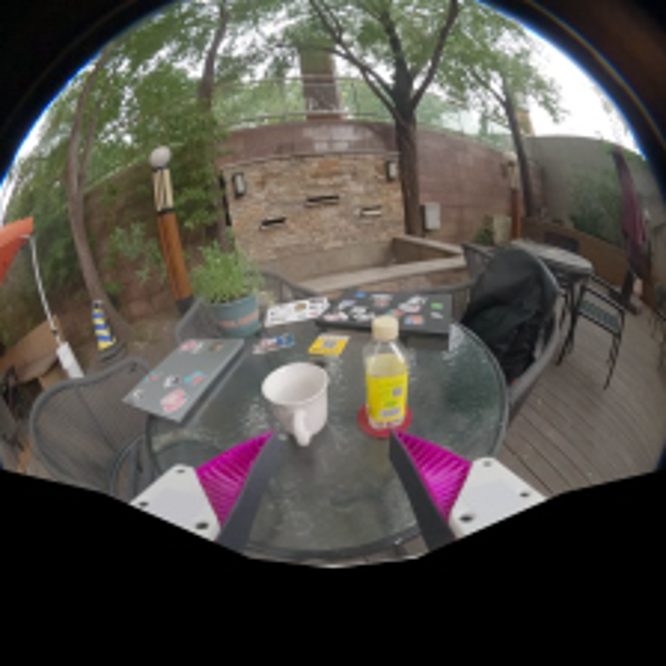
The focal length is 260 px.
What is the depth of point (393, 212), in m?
3.77
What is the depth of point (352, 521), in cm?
24.6
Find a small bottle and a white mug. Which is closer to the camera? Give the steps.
Small bottle: pixel (385, 358), depth: about 33.7 cm
White mug: pixel (295, 393), depth: about 42.3 cm
Comparison: 33.7 < 42.3
Answer: small bottle
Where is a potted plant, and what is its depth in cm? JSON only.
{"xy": [227, 280], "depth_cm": 70.7}
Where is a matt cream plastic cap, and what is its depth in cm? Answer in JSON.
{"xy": [385, 328], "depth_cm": 32.8}
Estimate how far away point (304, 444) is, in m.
0.36
